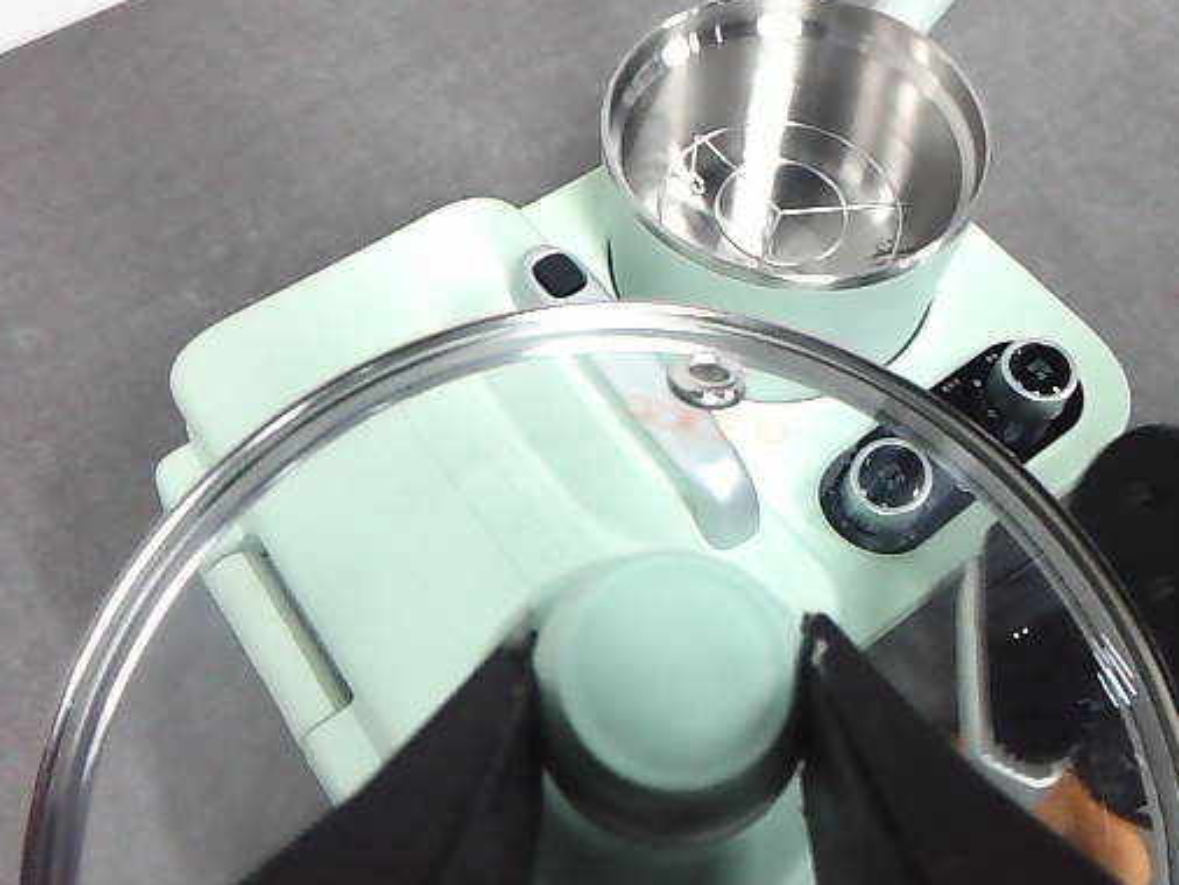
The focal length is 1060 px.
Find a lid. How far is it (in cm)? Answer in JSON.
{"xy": [373, 541], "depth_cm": 39.1}
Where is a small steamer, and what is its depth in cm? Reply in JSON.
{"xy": [793, 161], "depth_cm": 48.4}
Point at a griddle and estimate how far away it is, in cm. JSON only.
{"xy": [408, 452], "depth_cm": 40.9}
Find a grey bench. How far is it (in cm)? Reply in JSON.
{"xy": [187, 171], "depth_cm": 58.1}
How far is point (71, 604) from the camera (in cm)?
46.4
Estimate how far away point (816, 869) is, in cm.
11.1
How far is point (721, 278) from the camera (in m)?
0.402
